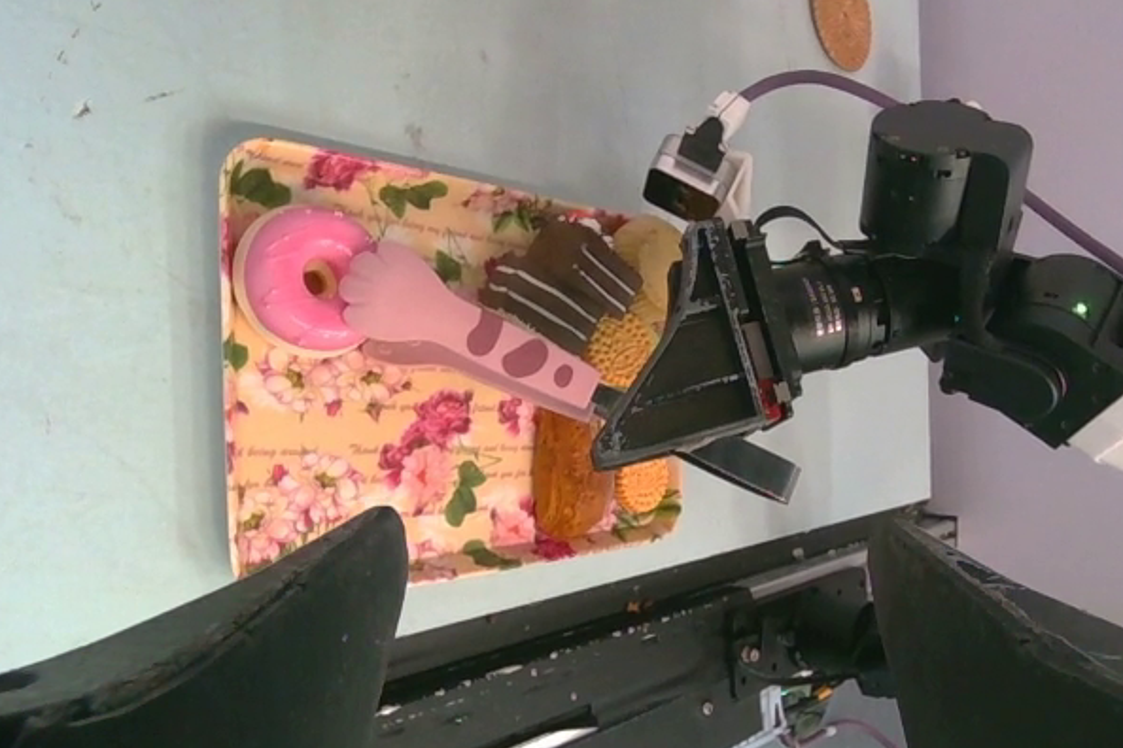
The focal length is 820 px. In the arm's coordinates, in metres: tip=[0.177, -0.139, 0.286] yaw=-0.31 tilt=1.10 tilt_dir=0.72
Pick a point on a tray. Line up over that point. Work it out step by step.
Tray: at (356, 435)
Spot straight below the gripper: (174, 475)
Error right in the image ≈ 0.082 m
Error up in the image ≈ 0.017 m
Image right, in the arm's axes = (cos(yaw), sin(yaw)) = (cos(-0.31), sin(-0.31)) = (0.952, -0.305)
Image up, in the arm's axes = (-sin(yaw), cos(yaw)) = (0.305, 0.952)
Move = error right × image right + error up × image up = 0.082 × (0.952, -0.305) + 0.017 × (0.305, 0.952) = (0.083, -0.009) m
Target = tip + move = (0.177, -0.139) + (0.083, -0.009) = (0.260, -0.148) m
Distance to move = √(0.083² + (-0.009)²) = 0.083 m
Lined up before the move (within 0.02 m)? 0.083 ≥ 0.02, so no
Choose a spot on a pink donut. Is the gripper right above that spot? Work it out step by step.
Pink donut: at (299, 246)
Spot straight below the gripper: (174, 475)
Error right in the image ≈ 0.042 m
Error up in the image ≈ 0.101 m
Image right, in the arm's axes = (cos(yaw), sin(yaw)) = (cos(-0.31), sin(-0.31)) = (0.952, -0.305)
Image up, in the arm's axes = (-sin(yaw), cos(yaw)) = (0.305, 0.952)
Move = error right × image right + error up × image up = 0.042 × (0.952, -0.305) + 0.101 × (0.305, 0.952) = (0.071, 0.083) m
Target = tip + move = (0.177, -0.139) + (0.071, 0.083) = (0.248, -0.056) m
Distance to move = √(0.071² + 0.083²) = 0.109 m
Lined up (within 0.02 m)? 0.109 ≥ 0.02, so no
